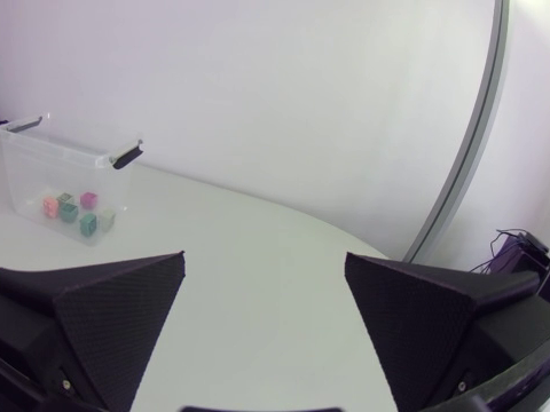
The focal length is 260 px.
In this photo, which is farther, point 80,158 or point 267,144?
point 267,144

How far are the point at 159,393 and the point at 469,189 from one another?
3.939 feet

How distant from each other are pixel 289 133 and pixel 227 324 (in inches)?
21.98

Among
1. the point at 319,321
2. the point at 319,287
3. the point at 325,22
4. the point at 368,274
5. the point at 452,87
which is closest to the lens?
the point at 368,274

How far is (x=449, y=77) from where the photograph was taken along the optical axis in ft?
2.189

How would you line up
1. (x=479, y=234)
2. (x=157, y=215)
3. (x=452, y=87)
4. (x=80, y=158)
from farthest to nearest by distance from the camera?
1. (x=479, y=234)
2. (x=452, y=87)
3. (x=157, y=215)
4. (x=80, y=158)

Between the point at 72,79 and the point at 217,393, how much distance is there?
37.56 inches

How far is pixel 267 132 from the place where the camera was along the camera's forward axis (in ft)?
2.410

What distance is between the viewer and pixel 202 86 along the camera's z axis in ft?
2.179

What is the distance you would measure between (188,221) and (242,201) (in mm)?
208

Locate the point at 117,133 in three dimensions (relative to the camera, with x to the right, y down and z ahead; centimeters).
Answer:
(-50.2, -22.7, 69.9)

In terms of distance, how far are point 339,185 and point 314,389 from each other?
636 millimetres

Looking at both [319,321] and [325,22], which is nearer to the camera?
[319,321]

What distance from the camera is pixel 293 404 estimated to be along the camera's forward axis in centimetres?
26.0

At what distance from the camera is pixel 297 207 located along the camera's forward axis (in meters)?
0.844

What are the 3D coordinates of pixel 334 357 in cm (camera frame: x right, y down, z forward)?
(9.2, 23.6, 34.8)

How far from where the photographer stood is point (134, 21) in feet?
1.806

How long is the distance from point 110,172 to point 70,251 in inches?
6.39

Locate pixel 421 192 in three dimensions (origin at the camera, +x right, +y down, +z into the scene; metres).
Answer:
(0.535, -0.042, 0.848)

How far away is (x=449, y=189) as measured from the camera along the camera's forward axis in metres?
0.584

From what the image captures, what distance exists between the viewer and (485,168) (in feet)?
2.791

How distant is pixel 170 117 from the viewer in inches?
27.39

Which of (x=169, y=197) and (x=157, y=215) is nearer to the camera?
(x=157, y=215)
